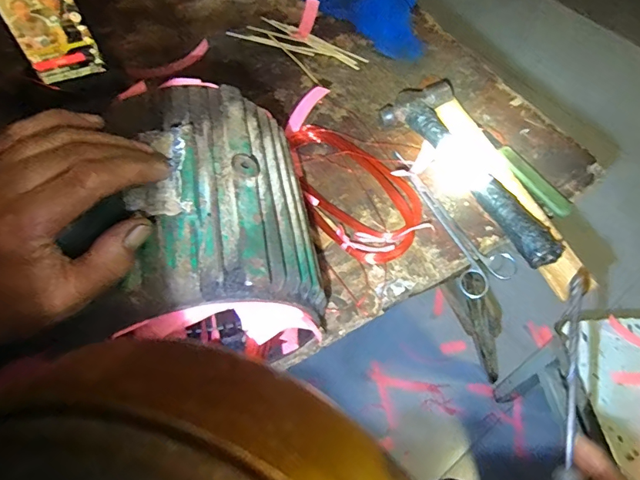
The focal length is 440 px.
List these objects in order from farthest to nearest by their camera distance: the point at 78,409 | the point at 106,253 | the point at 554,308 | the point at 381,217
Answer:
the point at 554,308, the point at 381,217, the point at 78,409, the point at 106,253

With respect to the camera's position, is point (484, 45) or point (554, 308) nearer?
point (554, 308)

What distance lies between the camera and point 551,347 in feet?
2.387

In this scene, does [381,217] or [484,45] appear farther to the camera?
[484,45]

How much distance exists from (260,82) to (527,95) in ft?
4.721

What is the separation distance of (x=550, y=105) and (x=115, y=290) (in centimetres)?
173.3

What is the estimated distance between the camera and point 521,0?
1551 mm

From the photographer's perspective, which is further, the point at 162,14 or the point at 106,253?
the point at 162,14

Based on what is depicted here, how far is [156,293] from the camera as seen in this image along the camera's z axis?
293 mm

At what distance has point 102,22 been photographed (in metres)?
0.781

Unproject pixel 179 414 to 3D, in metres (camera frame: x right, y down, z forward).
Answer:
(-0.120, 0.153, 0.419)

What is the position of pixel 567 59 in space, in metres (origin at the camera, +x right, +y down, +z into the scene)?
(0.936, -0.683, 1.491)

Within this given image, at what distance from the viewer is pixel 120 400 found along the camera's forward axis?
0.402m

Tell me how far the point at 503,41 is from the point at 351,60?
1351 millimetres

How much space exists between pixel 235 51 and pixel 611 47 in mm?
1395

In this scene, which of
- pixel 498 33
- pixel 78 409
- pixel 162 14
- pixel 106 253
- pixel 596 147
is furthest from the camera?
pixel 498 33

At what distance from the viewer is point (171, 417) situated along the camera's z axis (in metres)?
0.421

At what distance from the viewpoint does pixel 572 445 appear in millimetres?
294

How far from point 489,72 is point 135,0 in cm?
61.3

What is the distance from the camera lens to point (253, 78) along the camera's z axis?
25.87 inches

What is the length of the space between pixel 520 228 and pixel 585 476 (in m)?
0.233

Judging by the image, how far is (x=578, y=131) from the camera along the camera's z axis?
1.459 metres

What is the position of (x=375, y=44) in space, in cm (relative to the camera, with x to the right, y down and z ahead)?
(9.3, -32.2, 68.9)
